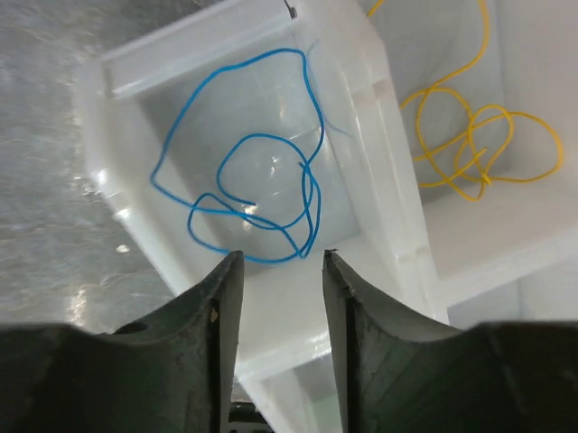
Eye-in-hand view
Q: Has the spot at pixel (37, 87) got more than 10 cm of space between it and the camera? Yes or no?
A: yes
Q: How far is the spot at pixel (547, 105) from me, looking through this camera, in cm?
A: ~20.0 cm
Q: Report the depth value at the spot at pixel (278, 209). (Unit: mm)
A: ~247 mm
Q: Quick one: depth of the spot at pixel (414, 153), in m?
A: ~0.242 m
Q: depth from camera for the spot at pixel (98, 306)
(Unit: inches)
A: ~10.4 in
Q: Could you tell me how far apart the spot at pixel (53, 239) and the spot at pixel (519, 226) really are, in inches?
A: ~11.7 in
